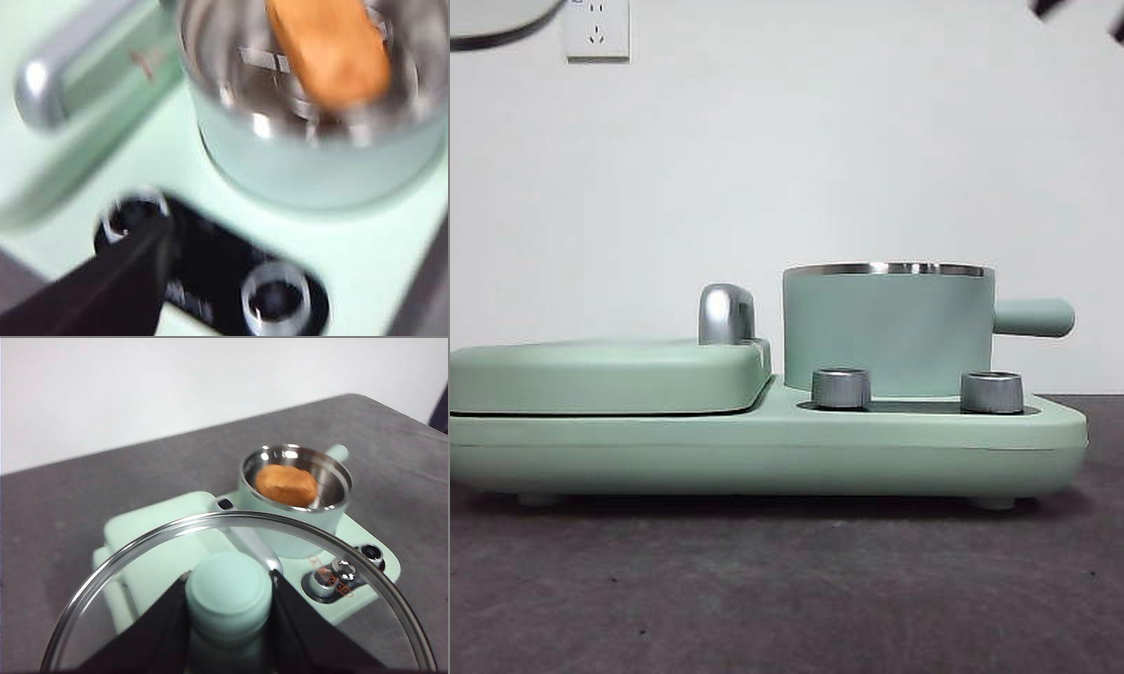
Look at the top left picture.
[request] How far is the potatoes located at x=328, y=32 laterally from where the fingertips are? [cm] Number only. Positive means right.
[reply] 0.6
[request] depth from camera for the potatoes located at x=328, y=32
[cm] Number only.
[reply] 32.0
